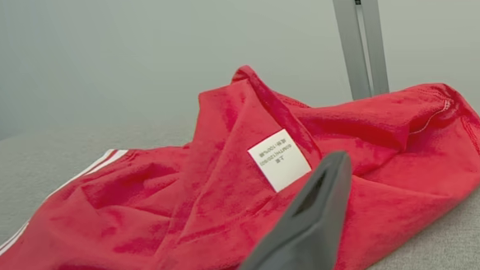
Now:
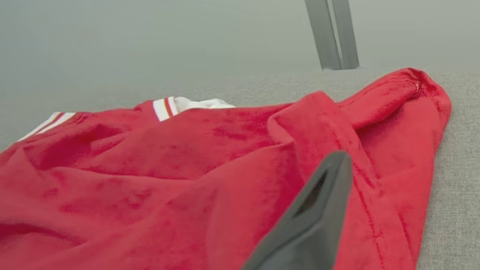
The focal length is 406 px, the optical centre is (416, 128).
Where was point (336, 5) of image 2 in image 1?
[370, 43]
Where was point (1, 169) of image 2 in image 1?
[62, 207]
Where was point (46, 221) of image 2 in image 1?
[106, 263]
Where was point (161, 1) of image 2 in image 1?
[203, 37]
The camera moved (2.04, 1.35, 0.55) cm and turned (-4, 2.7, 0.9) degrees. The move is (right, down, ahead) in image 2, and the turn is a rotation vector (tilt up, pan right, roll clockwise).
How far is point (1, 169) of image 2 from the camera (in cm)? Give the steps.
In image 1: (62, 207)
Lens distortion: too large to triangulate
Depth by eye ≈ 26.7 cm
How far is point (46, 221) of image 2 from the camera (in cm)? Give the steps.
In image 1: (106, 263)
Lens distortion: too large to triangulate
Depth by eye ≈ 23.7 cm
